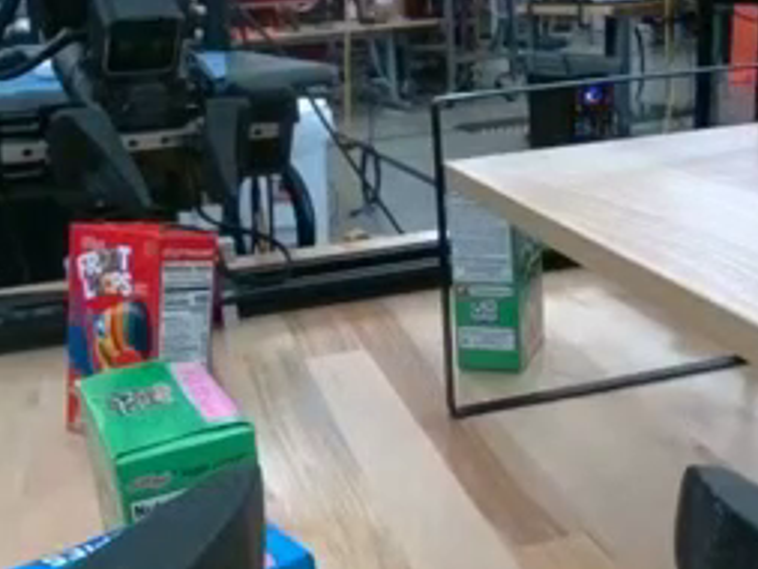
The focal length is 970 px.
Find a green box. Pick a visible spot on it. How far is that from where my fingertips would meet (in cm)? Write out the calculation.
Where the fingertips would meet: pixel (479, 509), depth: about 10.9 cm
Green box: pixel (172, 432), depth: about 29.5 cm
Ahead = object depth - fingertip depth = 29.5 - 10.9 = 18.6 cm
Right of the fingertips: about -7.6 cm
Down from the fingertips: about 0.8 cm
Distance = sqrt(ahead^2 + right^2 + down^2) = sqrt(18.6^2 + (-7.6)^2 + 0.8^2) = 20.1 cm
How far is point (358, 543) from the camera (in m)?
0.425
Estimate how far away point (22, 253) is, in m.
1.145
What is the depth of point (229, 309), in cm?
69.9
